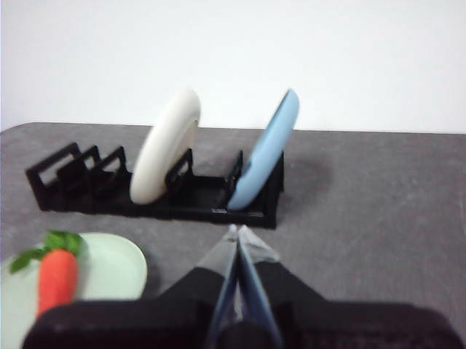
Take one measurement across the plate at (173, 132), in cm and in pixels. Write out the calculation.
Physical size ≈ 17.9 cm
Opposite edges: (134, 201), (196, 95)
Size in the image = sqrt((196 - 134)^2 + (201 - 95)^2) = 123 px
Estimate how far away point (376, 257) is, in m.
0.408
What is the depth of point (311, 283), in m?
0.381
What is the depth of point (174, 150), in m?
0.454
